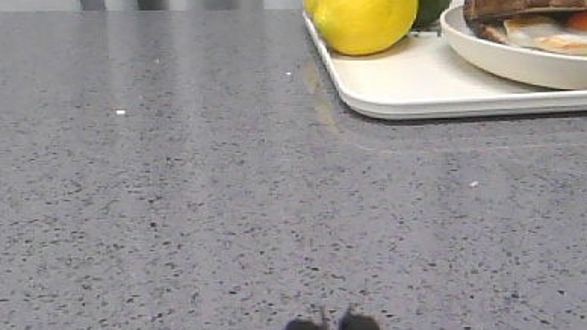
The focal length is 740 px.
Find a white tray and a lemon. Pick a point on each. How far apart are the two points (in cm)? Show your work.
White tray: at (419, 79), depth: about 48.9 cm
Lemon: at (365, 6), depth: about 50.6 cm
Gap across the image: about 6.3 cm
Depth gap = 50.6 - 48.9 = 1.7 cm
Distance = sqrt(gap across the image^2 + depth gap^2) = sqrt(6.3^2 + 1.7^2) = 6.5 cm
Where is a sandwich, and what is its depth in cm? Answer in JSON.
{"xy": [571, 15], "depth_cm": 50.1}
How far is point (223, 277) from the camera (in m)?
0.273
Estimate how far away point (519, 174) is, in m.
0.353
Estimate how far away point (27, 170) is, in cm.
36.1
